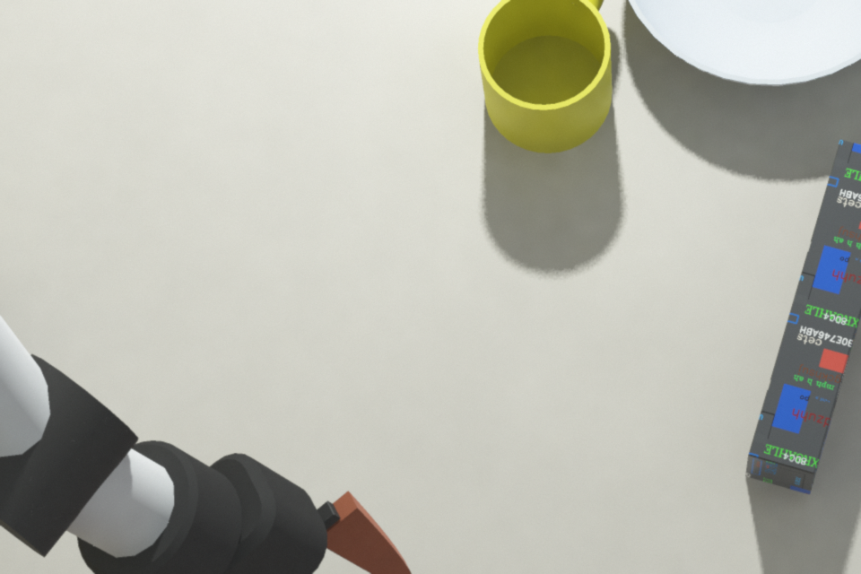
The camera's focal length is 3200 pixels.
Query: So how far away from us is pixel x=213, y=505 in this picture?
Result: 1.46 m
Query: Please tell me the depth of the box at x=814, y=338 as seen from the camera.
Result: 1.76 m
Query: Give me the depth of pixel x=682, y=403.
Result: 1.81 m
